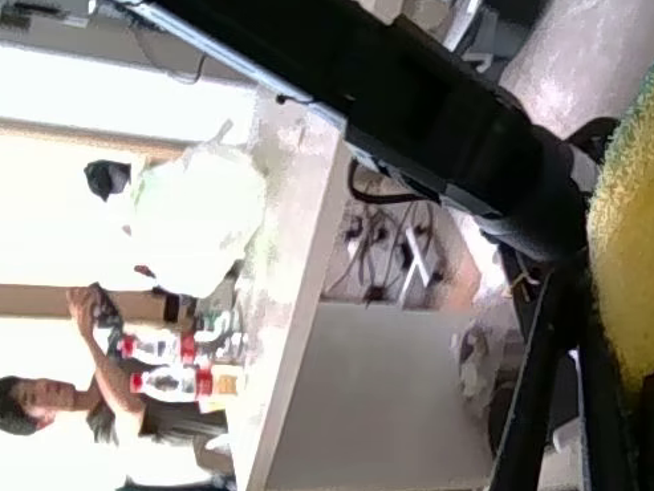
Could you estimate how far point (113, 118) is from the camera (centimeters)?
The camera is 350.1 centimeters from point (113, 118).

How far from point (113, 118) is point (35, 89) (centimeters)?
Roughly 26.6 centimeters.

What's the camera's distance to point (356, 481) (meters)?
Depth: 1.839 meters.

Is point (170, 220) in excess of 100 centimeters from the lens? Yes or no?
yes

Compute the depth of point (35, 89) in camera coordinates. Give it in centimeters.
Approximately 338.9 centimeters.

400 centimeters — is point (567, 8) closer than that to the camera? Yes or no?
yes

